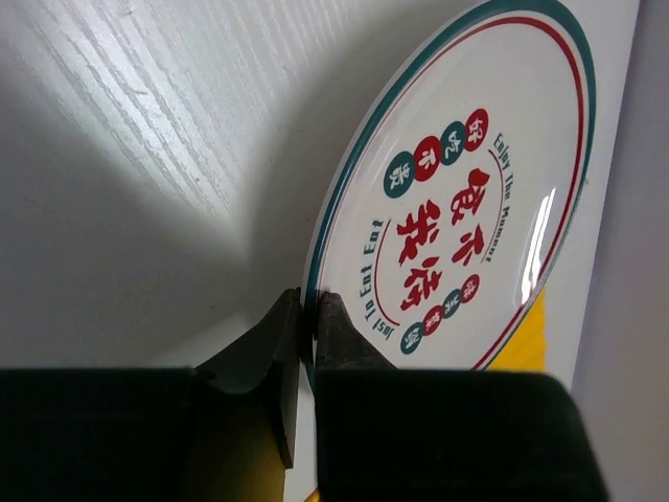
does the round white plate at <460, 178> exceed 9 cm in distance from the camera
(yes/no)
yes
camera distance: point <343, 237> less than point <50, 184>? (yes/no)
no
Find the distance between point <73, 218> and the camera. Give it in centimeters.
approx. 10.3 cm
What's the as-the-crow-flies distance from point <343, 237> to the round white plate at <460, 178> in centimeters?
approx. 6.6 cm
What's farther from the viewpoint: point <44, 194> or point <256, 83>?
point <256, 83>
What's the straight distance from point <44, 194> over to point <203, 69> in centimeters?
approx. 5.0 cm
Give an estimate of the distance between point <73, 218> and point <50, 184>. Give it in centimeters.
approx. 1.0 cm
